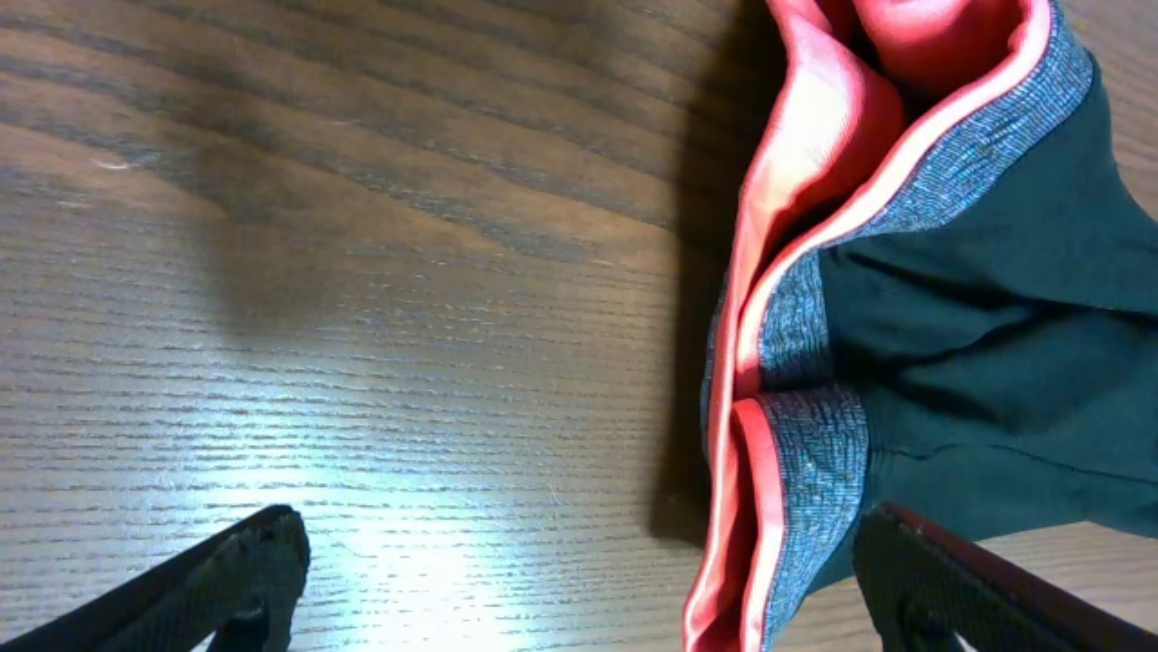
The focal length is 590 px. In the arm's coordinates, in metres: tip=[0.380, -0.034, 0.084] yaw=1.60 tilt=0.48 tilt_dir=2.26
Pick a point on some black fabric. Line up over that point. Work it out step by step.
Black fabric: pixel (996, 308)
Going straight down, the gripper lands at: (463, 389)
Offset right in the image ≈ 0.211 m
Offset up in the image ≈ 0.020 m
Image right, in the arm's axes = (cos(yaw), sin(yaw)) = (cos(1.60), sin(1.60)) = (-0.029, 1.000)
Image up, in the arm's axes = (-sin(yaw), cos(yaw)) = (-1.000, -0.029)
Move = offset right × image right + offset up × image up = 0.211 × (-0.029, 1.000) + 0.020 × (-1.000, -0.029) = (-0.026, 0.210) m
Goal = tip + move = (0.380, -0.034) + (-0.026, 0.210) = (0.354, 0.176) m
Distance to move = √((-0.026)² + 0.210²) = 0.212 m
Lined up before the move (within 0.02 m)? 0.212 ≥ 0.02, so no
